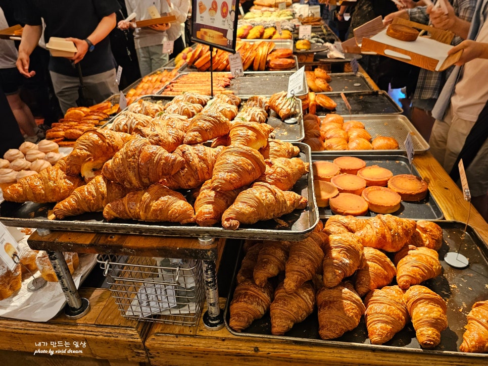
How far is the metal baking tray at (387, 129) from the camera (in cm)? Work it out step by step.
Endpoints: (353, 116), (429, 148)
Physical size ≈ 27.3 cm
Apparent size = √((429 − 353)² + (148 − 116)²) = 82 px
Focal length ≈ 360 px
Distance from the camera = focal length × physical size / apparent size = 360 × 27.3 / 82 = 119.9 cm
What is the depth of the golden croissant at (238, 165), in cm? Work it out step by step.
Endpoints: (212, 169), (265, 169)
Physical size ≈ 8.0 cm
Apparent size = 265 − 212 = 53 px
Distance from the camera = focal length × physical size / apparent size = 360 × 8.0 / 53 = 54.3 cm
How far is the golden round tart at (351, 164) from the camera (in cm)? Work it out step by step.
Endpoints: (333, 162), (365, 166)
Physical size ≈ 9.0 cm
Apparent size = √((365 − 333)² + (166 − 162)²) = 32 px
Distance from the camera = focal length × physical size / apparent size = 360 × 9.0 / 32 = 101.2 cm
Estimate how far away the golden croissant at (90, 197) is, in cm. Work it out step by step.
Endpoints: (56, 219), (116, 183)
Physical size ≈ 10.9 cm
Apparent size = √((116 − 56)² + (219 − 183)²) = 70 px
Distance from the camera = focal length × physical size / apparent size = 360 × 10.9 / 70 = 56.1 cm
